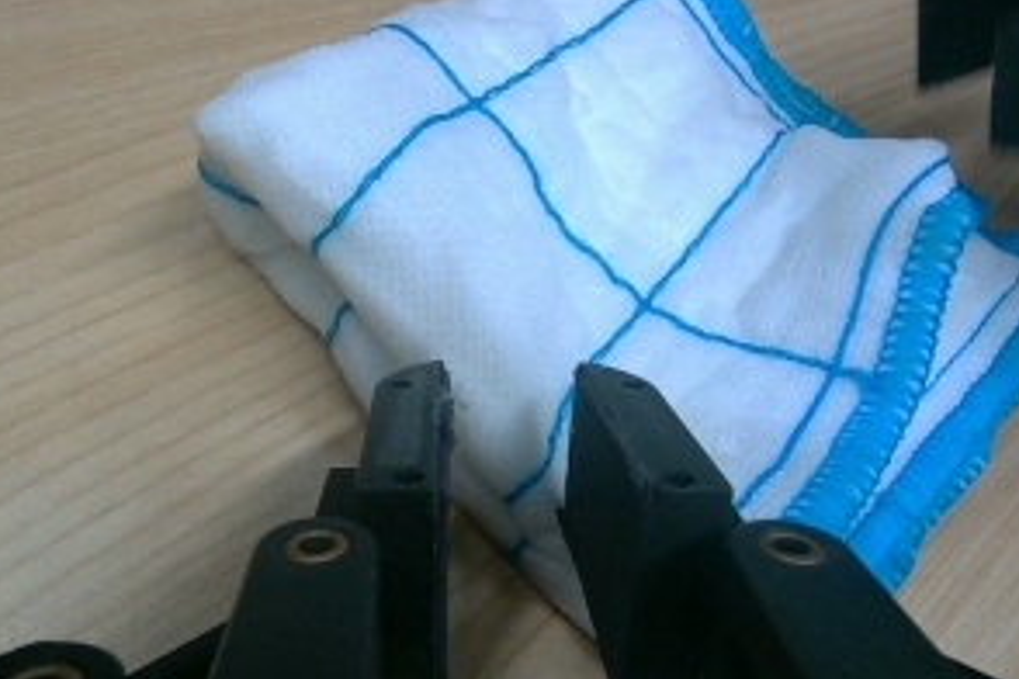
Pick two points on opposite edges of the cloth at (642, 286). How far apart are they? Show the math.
True span: about 12.0 cm
Endpoints: (352, 43), (931, 528)
Span in pixels = sqrt((931 - 352)^2 + (528 - 43)^2) = 755 px
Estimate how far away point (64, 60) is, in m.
0.159
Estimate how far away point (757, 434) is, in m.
0.113
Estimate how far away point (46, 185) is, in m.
0.139
